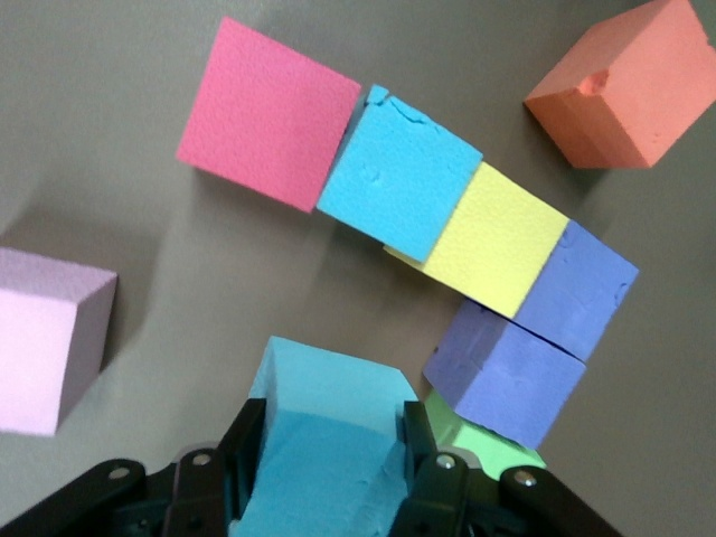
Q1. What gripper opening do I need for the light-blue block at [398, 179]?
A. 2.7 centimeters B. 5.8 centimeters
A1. B

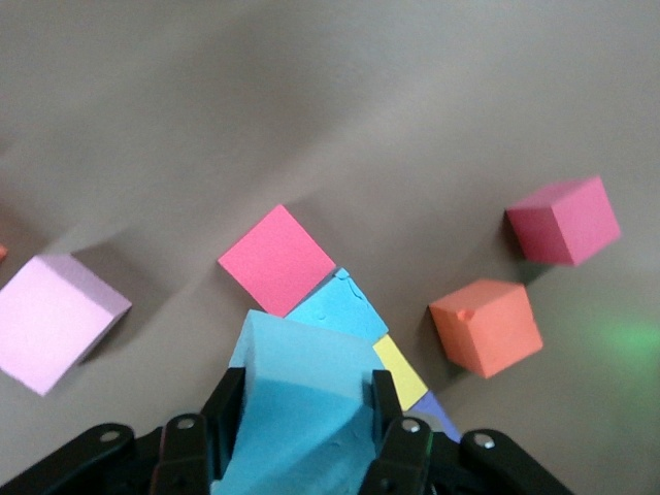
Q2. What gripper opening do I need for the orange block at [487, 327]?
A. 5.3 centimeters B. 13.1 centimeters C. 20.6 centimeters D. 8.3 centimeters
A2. D

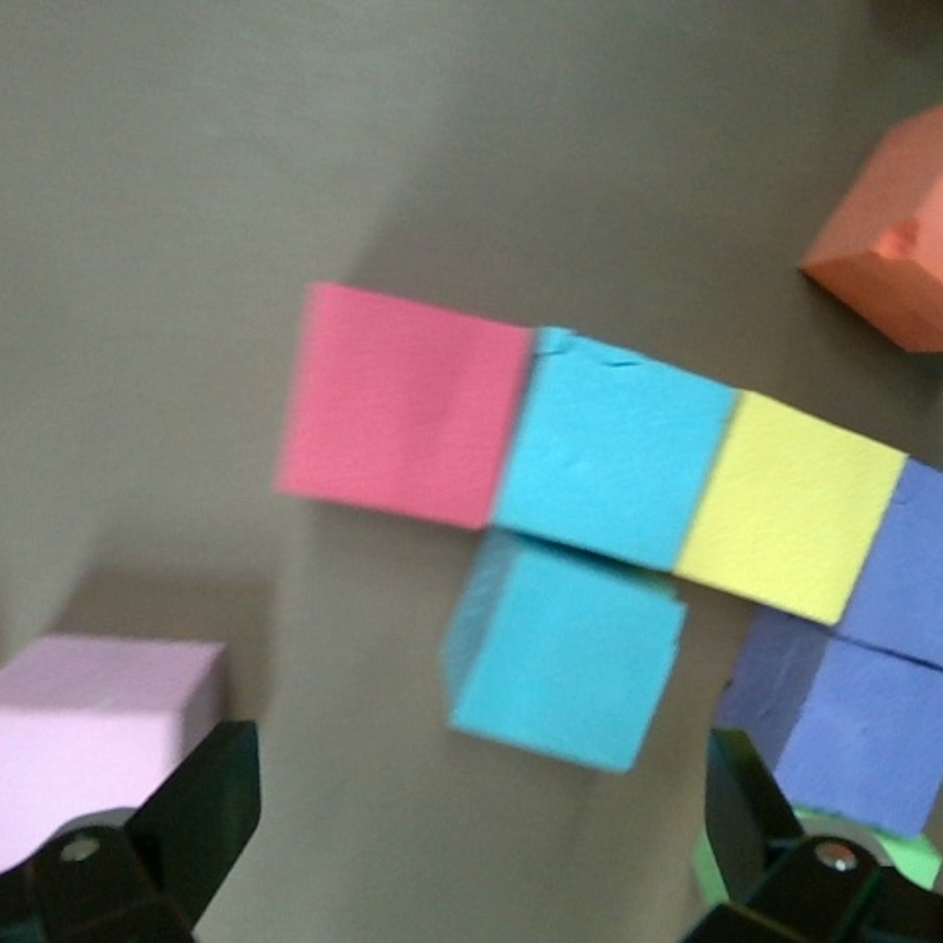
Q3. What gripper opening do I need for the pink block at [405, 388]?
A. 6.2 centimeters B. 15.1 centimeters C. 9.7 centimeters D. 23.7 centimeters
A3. A

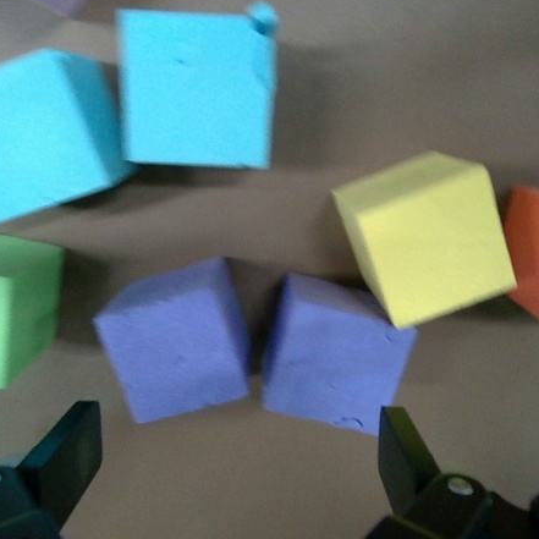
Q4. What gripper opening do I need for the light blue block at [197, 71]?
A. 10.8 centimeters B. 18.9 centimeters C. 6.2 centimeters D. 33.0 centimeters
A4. C

